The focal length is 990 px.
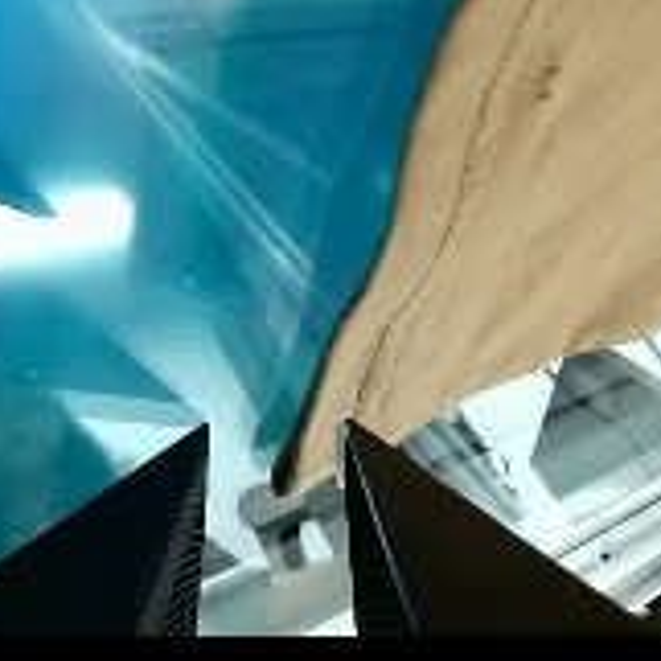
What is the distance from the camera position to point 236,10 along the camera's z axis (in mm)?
166

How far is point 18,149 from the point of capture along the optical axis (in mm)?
157

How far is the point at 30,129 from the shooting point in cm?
15.6

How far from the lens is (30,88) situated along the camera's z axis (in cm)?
15.1

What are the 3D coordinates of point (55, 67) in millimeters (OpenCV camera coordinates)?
(-43, -41, 152)

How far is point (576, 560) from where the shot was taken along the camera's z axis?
0.508 metres

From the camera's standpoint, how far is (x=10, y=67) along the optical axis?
5.77 inches

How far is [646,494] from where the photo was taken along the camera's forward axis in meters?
0.533

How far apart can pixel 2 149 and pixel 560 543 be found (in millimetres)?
420

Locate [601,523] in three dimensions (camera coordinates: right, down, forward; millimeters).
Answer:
(142, 102, 531)

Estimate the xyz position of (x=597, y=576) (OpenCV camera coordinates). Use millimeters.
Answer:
(134, 124, 510)

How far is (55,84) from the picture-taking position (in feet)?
0.504

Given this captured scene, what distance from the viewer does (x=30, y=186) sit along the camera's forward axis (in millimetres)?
164
